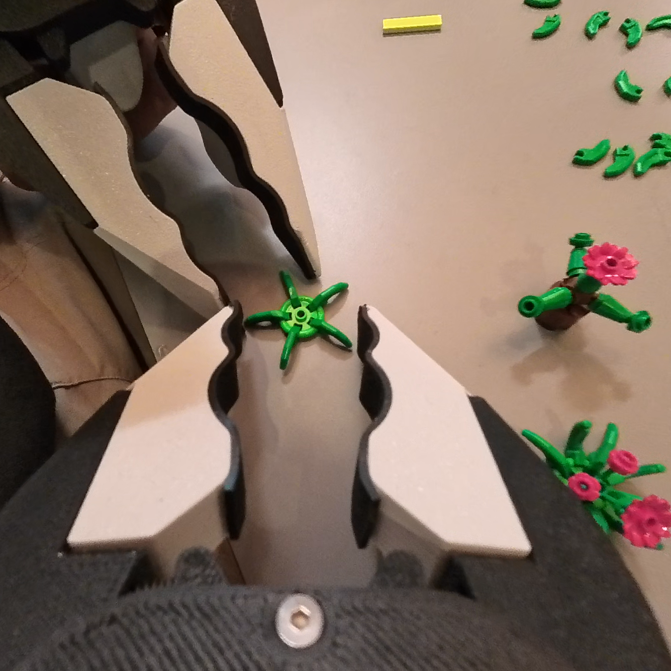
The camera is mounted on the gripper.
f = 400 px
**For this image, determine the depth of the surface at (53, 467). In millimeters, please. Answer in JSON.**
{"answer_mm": 69}

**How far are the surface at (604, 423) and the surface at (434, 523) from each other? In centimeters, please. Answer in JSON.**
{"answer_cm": 11.6}

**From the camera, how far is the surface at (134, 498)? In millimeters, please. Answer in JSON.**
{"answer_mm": 66}

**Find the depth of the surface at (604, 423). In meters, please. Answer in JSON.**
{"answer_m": 0.151}

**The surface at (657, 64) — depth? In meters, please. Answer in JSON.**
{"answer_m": 0.216}

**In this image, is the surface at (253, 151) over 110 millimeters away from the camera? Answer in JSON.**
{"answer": true}

